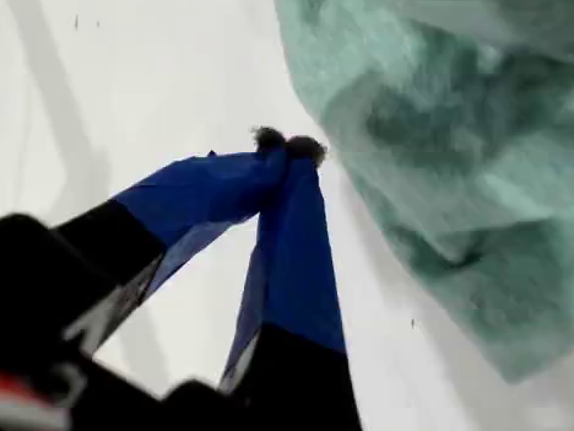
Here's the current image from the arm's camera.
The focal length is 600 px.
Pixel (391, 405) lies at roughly 215mm from the camera.
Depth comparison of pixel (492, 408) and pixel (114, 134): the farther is pixel (114, 134).
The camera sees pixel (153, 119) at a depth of 272mm.
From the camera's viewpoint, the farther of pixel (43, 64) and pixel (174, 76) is pixel (43, 64).
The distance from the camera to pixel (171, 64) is 260mm.
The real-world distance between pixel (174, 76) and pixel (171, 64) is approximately 6mm.
